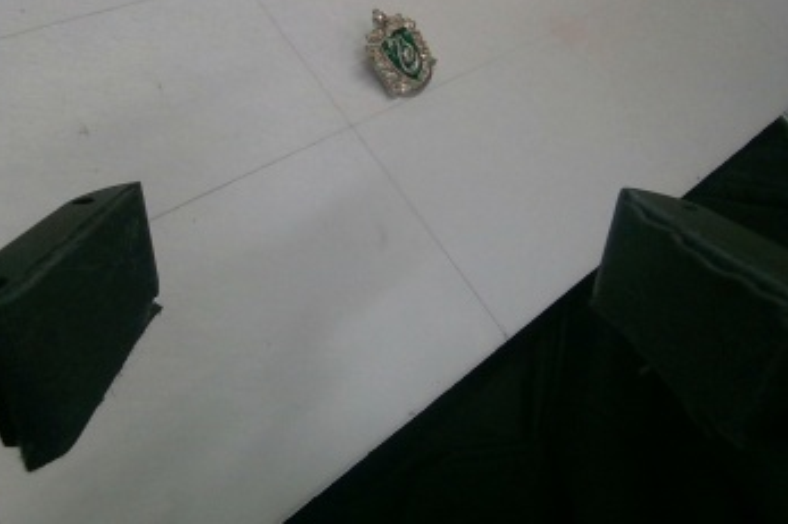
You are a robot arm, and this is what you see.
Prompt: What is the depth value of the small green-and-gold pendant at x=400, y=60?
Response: approximately 22 centimeters

